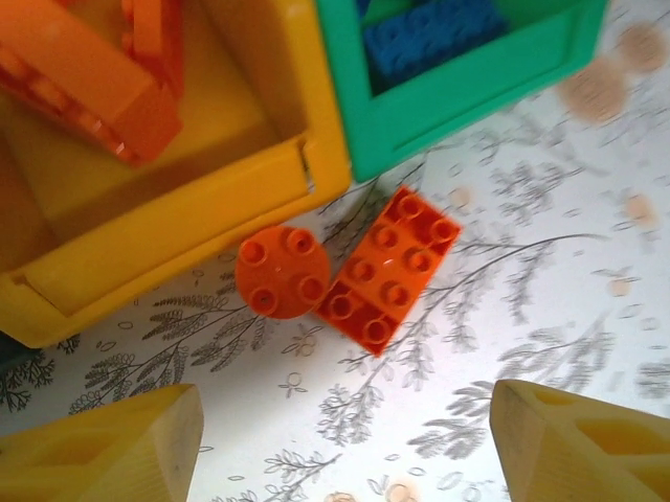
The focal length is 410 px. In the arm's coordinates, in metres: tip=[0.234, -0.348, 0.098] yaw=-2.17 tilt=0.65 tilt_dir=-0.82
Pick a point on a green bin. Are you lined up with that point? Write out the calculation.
Green bin: at (461, 99)
Spot straight below the gripper: (314, 368)
Offset right in the image: about 0.051 m
Offset up in the image: about 0.100 m
Image right, in the arm's axes = (cos(yaw), sin(yaw)) = (cos(-2.17), sin(-2.17)) = (-0.564, -0.826)
Image up, in the arm's axes = (-sin(yaw), cos(yaw)) = (0.826, -0.564)
Move = offset right * image right + offset up * image up = 0.051 * (-0.564, -0.826) + 0.100 * (0.826, -0.564) = (0.054, -0.099) m
Goal = tip + move = (0.234, -0.348) + (0.054, -0.099) = (0.288, -0.447) m
Distance to move = sqrt(0.054^2 + (-0.099)^2) = 0.113 m
Lined up (within 0.02 m)? 0.113 >= 0.02, so no
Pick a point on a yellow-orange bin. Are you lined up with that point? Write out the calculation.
Yellow-orange bin: at (200, 214)
Spot straight below the gripper: (314, 368)
Offset right in the image: about -0.041 m
Offset up in the image: about 0.053 m
Image right, in the arm's axes = (cos(yaw), sin(yaw)) = (cos(-2.17), sin(-2.17)) = (-0.564, -0.826)
Image up, in the arm's axes = (-sin(yaw), cos(yaw)) = (0.826, -0.564)
Move = offset right * image right + offset up * image up = -0.041 * (-0.564, -0.826) + 0.053 * (0.826, -0.564) = (0.067, 0.004) m
Goal = tip + move = (0.234, -0.348) + (0.067, 0.004) = (0.301, -0.344) m
Distance to move = sqrt(0.067^2 + 0.004^2) = 0.067 m
Lined up (within 0.02 m)? 0.067 >= 0.02, so no
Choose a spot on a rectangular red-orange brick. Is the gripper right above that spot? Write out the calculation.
Rectangular red-orange brick: at (389, 268)
Spot straight below the gripper: (314, 368)
Offset right in the image: about 0.028 m
Offset up in the image: about 0.039 m
Image right, in the arm's axes = (cos(yaw), sin(yaw)) = (cos(-2.17), sin(-2.17)) = (-0.564, -0.826)
Image up, in the arm's axes = (-sin(yaw), cos(yaw)) = (0.826, -0.564)
Move = offset right * image right + offset up * image up = 0.028 * (-0.564, -0.826) + 0.039 * (0.826, -0.564) = (0.016, -0.045) m
Goal = tip + move = (0.234, -0.348) + (0.016, -0.045) = (0.250, -0.393) m
Distance to move = sqrt(0.016^2 + (-0.045)^2) = 0.048 m
Lined up (within 0.02 m)? 0.048 >= 0.02, so no
